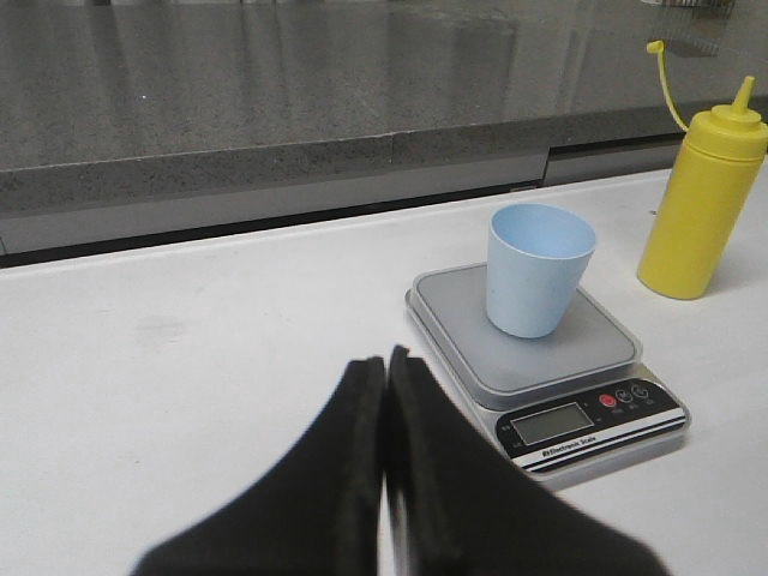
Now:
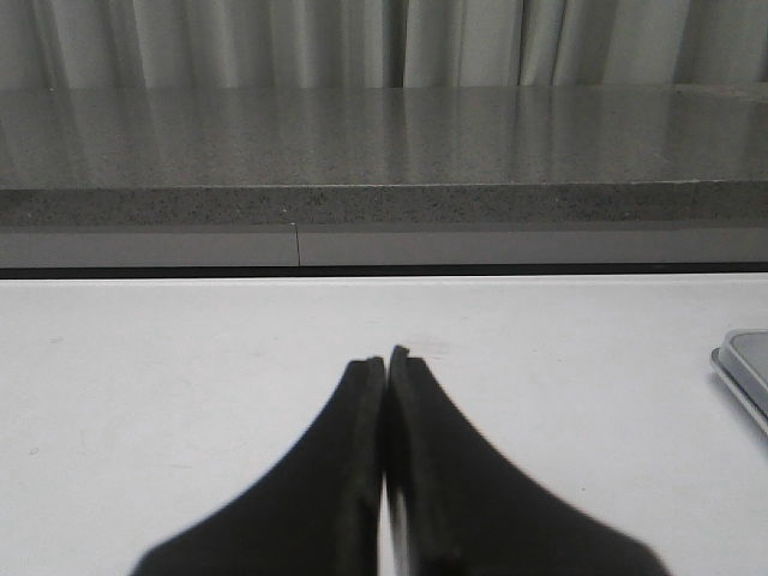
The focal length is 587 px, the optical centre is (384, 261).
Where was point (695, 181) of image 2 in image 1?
[392, 134]
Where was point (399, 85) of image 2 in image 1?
[105, 3]
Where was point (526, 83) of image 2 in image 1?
[249, 1]
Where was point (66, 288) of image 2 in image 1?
out of view
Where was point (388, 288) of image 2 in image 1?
[116, 266]
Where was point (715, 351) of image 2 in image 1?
[408, 293]
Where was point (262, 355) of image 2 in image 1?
out of view
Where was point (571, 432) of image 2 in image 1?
[295, 390]
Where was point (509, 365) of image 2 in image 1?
[242, 334]
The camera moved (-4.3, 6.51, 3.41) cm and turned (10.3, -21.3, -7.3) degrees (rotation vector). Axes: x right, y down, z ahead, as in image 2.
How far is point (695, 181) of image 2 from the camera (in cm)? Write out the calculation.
In image 1: (392, 134)
Lens distortion: small
With the camera's turn undone = (392, 134) rotated by (-10.3, 21.3, 7.3) degrees = (630, 253)
Parallax in y = 253 - 181 = 72 px
Pixels from centre = 253 - 261 = -8 px
Depth = (focal length * move down - pixels from centre * move ahead) / parallax = (587 * 6.51 - (-8) * 3.41) / 72 = (3821.37 - (-27.28)) / 72 = 3848.65 / 72 = 53.5 cm
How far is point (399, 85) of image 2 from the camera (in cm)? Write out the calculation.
In image 1: (105, 3)
Lens distortion: small
With the camera's turn undone = (105, 3) rotated by (-10.3, 21.3, 7.3) degrees = (373, 122)
Parallax in y = 122 - 85 = 37 px
Pixels from centre = 122 - 261 = -139 px
Depth = (focal length * move down - pixels from centre * move ahead) / parallax = (587 * 6.51 - (-139) * 3.41) / 37 = (3821.37 - (-473.99)) / 37 = 4295.36 / 37 = 116.1 cm
